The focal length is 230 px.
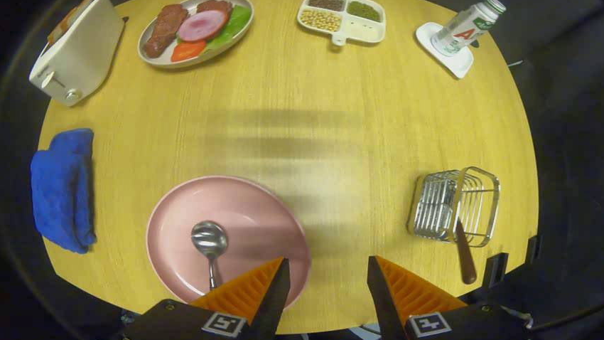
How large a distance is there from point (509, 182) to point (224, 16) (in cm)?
63.8

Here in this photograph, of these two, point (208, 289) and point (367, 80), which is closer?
point (208, 289)

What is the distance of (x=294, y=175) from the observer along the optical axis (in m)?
0.283

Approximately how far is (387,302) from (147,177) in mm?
307

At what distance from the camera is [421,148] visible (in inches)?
12.24

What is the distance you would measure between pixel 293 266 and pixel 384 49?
41.5cm

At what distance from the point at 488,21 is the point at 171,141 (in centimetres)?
55.1

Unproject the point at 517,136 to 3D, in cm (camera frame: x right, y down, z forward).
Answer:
(50.3, -8.9, 35.2)

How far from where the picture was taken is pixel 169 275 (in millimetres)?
224

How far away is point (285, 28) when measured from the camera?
0.314 meters

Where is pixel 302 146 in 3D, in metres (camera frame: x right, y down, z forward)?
(0.000, -0.035, 0.290)

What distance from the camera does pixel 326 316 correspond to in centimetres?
25.6

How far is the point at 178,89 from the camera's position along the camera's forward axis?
278mm

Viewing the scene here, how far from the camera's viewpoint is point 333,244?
0.276m

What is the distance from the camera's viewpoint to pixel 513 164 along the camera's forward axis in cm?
33.7

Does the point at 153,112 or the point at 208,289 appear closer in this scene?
the point at 208,289

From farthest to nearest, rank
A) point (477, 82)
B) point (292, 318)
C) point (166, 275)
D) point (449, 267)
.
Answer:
point (477, 82), point (449, 267), point (292, 318), point (166, 275)
